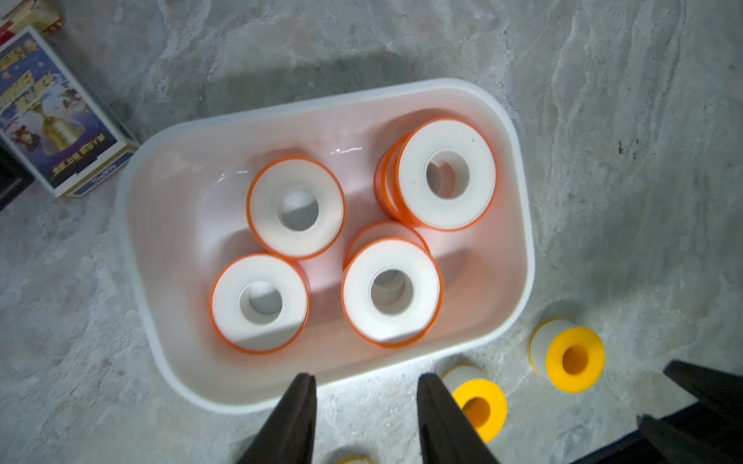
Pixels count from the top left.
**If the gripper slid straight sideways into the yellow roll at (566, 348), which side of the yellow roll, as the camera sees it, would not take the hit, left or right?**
Right.

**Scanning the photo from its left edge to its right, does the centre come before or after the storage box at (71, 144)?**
After.

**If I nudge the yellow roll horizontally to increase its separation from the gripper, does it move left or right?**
Right.

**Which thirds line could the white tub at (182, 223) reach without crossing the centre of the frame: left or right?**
Left.

